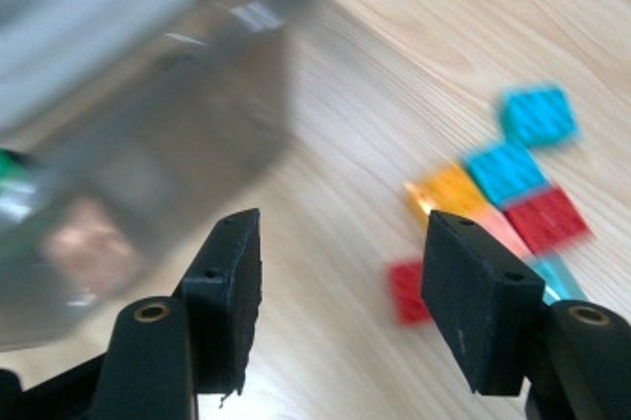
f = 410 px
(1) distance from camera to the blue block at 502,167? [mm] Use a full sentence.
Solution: The distance from the camera to the blue block at 502,167 is 216 millimeters.
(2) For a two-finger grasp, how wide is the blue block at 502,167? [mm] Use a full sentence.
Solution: The breadth of the blue block at 502,167 is about 32 millimeters.
